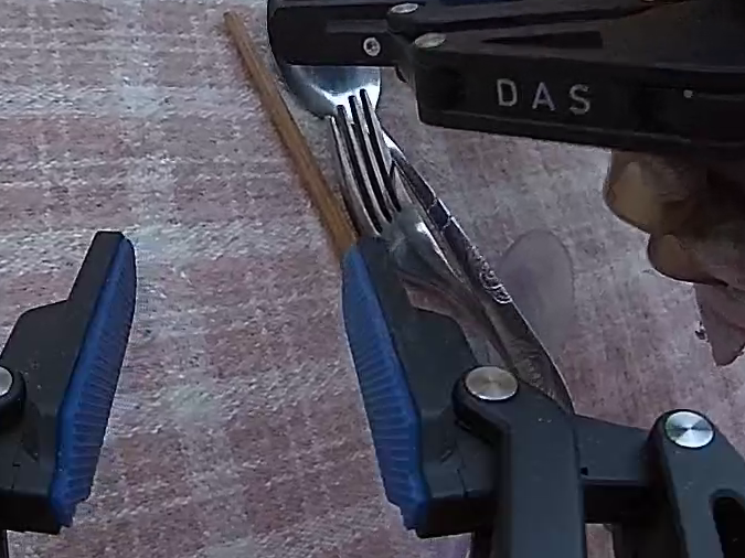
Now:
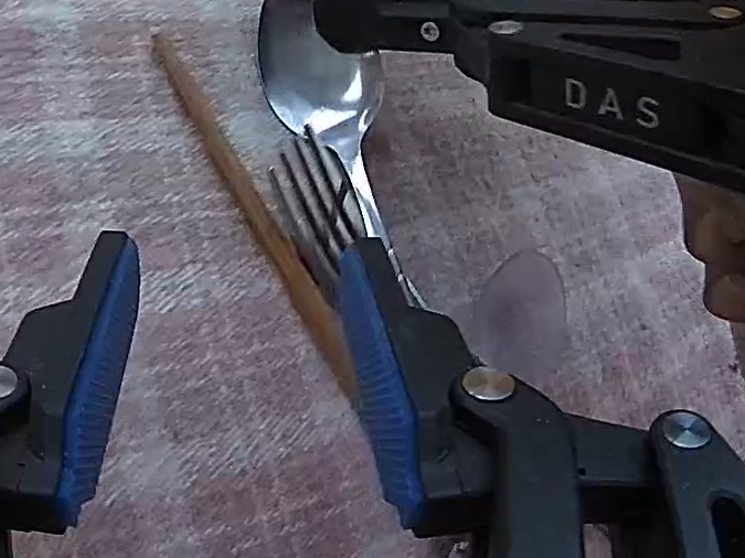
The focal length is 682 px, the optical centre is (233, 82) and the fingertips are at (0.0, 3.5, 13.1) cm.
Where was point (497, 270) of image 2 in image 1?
[510, 247]
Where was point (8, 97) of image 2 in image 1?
[79, 61]
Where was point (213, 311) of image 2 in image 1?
[256, 262]
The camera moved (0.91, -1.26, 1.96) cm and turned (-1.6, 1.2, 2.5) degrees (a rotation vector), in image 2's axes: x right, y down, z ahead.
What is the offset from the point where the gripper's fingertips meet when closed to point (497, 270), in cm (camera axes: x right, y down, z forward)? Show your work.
Same point in image 1: (510, 247)
Lens distortion: noticeable, but triangulation still works here
Without the rotation = (510, 247) rotated by (1.6, -1.2, -2.5) degrees = (498, 214)
Parallax in y = 214 - 270 = -56 px
Pixels from centre = 214 - 82 = 132 px
Depth = (focal length * move down - pixels from centre * move ahead) / parallax = (682 * (-1.26) - 132 * 1.96) / (-56) = (-859.32 - 258.72) / (-56) = -1118.04 / (-56) = 20.0 cm
Right of the camera ≈ 8.4 cm
Down from the camera ≈ 6.0 cm
From the fingertips = (right, down, depth) - fingertips = (8.4, 6.0, 20.0) - (0.0, 3.5, 13.1) = (8.4, 2.5, 6.9) cm
Between the fingers? no
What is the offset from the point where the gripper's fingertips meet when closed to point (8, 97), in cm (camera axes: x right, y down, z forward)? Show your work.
Same point in image 1: (79, 61)
Lens distortion: too large to triangulate
Estimated depth ≈ 16.1 cm
Right of the camera ≈ -5.5 cm
Down from the camera ≈ 0.4 cm
From the fingertips = (right, down, depth) - fingertips = (-5.5, 0.4, 16.1) - (0.0, 3.5, 13.1) = (-5.5, -3.1, 3.0) cm
Between the fingers? no
